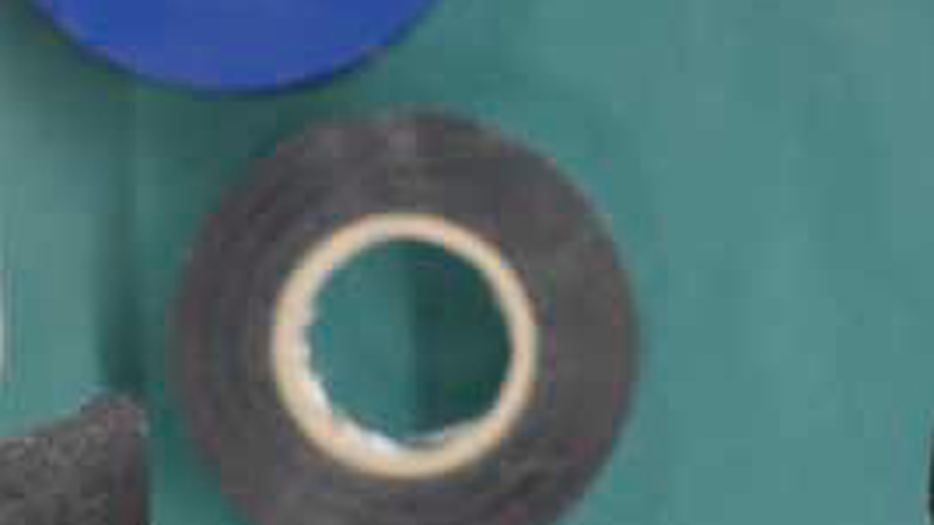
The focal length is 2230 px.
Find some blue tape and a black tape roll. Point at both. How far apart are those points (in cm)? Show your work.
Blue tape: at (194, 12), depth ≈ 31.4 cm
Black tape roll: at (358, 502), depth ≈ 31.6 cm
Gap across the image ≈ 7.3 cm
Depth gap = 31.6 − 31.4 = 0.2 cm
Total distance = √(gap across the image² + depth gap²) = √(7.3² + 0.2²) = 7.3 cm
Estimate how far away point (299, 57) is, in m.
0.315
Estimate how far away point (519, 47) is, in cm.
33.4
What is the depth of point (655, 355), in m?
0.335
